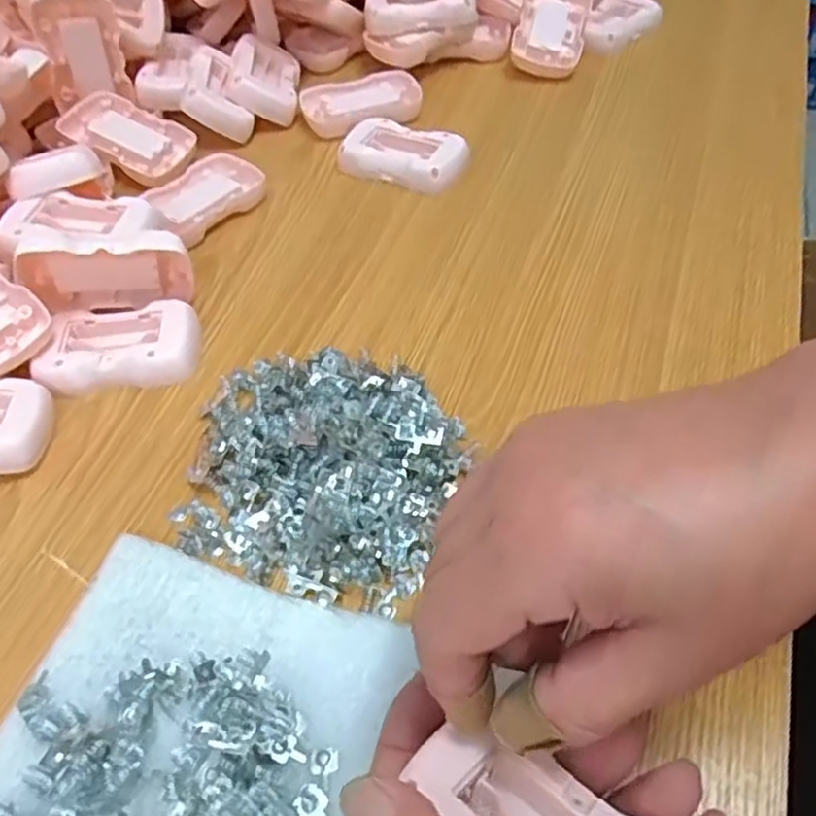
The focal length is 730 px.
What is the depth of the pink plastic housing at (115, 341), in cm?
39.3
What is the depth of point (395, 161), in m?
0.49
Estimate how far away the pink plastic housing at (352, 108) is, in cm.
54.7
